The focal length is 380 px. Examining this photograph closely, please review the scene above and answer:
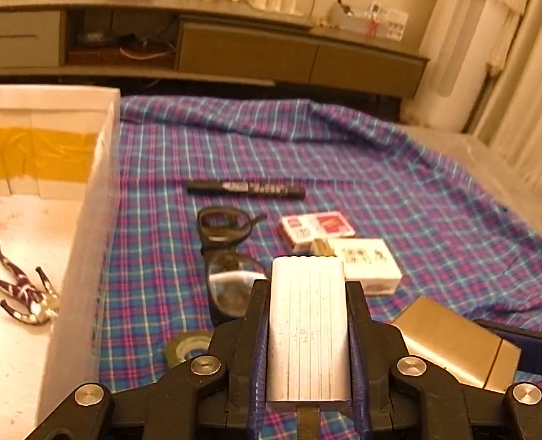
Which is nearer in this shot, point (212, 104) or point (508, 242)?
point (508, 242)

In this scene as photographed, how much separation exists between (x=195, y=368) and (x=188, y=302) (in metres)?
0.23

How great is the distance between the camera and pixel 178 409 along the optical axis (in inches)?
2.67

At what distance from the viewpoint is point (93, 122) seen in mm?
315

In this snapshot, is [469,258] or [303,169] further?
[303,169]

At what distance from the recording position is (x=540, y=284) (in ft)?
1.27

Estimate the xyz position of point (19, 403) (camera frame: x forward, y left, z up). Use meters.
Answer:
(0.198, 0.172, -0.126)

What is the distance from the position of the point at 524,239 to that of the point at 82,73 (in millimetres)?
1558

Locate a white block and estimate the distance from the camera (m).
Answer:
(307, 328), 0.097 m

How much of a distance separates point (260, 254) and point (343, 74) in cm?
146.5

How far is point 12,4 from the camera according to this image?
1078 mm

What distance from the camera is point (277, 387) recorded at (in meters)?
0.09

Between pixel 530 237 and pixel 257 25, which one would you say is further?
pixel 257 25

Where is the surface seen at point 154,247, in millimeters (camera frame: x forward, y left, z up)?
(340, 106, -26)

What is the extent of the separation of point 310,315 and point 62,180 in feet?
1.10

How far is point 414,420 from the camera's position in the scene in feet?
0.22

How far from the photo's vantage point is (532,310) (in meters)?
0.35

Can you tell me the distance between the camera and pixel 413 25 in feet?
6.17
